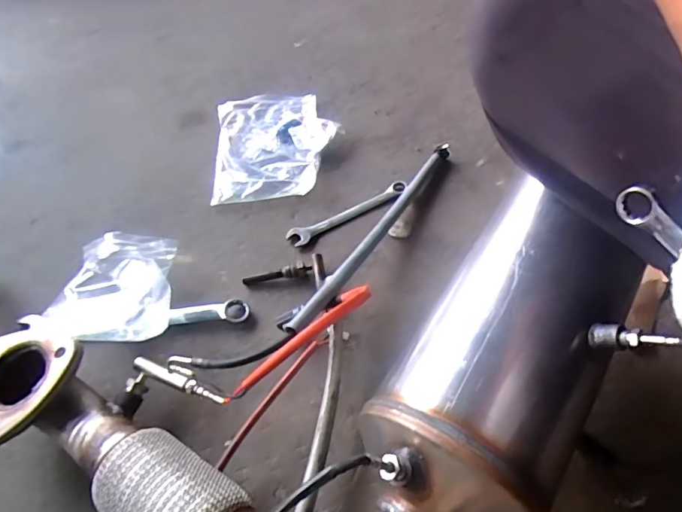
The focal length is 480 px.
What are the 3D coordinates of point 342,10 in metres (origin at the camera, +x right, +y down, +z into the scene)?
(0.003, -0.532, 1.039)

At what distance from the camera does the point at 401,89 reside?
867 millimetres

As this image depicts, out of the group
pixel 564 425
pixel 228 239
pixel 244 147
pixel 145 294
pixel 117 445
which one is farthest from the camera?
pixel 244 147

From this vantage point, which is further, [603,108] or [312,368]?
[312,368]

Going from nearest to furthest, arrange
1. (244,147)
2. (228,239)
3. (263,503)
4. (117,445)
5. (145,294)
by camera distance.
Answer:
(117,445)
(263,503)
(145,294)
(228,239)
(244,147)

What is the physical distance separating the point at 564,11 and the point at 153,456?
453 millimetres

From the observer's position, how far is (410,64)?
92.3 centimetres

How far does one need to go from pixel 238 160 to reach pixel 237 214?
10.9 centimetres

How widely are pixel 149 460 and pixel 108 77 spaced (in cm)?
77.8

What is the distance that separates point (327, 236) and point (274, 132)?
0.235 meters

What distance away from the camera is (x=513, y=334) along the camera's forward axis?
35.7 cm

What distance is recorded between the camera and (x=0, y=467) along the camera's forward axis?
0.484 meters

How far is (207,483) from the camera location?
1.270 ft

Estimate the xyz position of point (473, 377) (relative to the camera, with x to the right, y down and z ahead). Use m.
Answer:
(0.093, 0.085, 0.336)

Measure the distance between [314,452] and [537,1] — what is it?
0.411 m

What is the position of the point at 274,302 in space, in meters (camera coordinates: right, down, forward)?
(-0.083, 0.057, 0.592)

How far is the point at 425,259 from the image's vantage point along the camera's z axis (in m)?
0.615

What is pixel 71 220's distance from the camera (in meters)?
0.690

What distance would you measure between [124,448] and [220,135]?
0.513 m

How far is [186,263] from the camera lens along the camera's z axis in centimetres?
63.3

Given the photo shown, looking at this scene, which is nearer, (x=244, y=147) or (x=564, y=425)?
(x=564, y=425)

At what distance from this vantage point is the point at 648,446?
1.581ft
